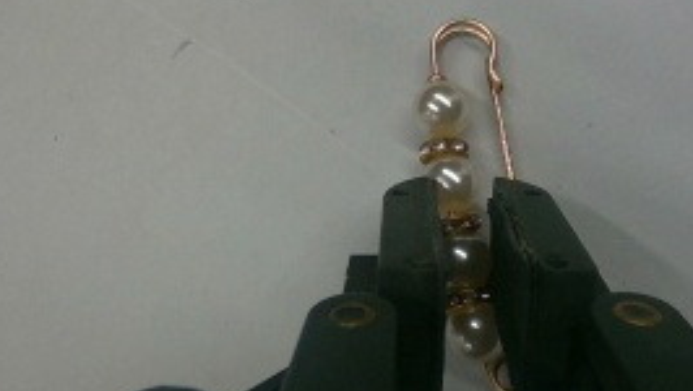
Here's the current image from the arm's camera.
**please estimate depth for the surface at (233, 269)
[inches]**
That's 4.8 inches.

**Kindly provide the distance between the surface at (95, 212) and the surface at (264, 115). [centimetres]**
That's roughly 4.3 centimetres.

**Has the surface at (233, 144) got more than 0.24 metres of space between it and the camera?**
Nope

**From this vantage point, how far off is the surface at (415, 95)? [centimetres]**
Close to 11.9 centimetres.

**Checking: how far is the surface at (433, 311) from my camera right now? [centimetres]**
Depth: 7.4 centimetres.

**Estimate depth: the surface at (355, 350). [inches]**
2.6 inches, roughly.

